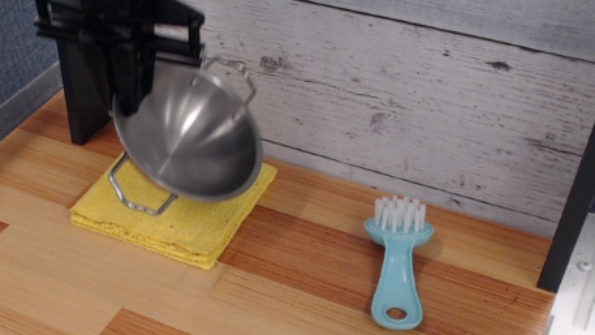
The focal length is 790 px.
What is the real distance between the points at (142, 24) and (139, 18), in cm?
0.3
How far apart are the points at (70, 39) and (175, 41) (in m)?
0.064
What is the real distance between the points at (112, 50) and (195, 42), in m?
0.052
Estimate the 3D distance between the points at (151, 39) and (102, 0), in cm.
3.5
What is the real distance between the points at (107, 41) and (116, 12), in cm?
2.8
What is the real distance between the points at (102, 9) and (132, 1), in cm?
1.7
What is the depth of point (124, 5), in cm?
41.6
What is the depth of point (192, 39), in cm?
42.7
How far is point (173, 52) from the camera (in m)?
0.435
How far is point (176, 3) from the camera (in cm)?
42.8
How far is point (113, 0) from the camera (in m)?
0.415
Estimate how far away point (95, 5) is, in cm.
42.2
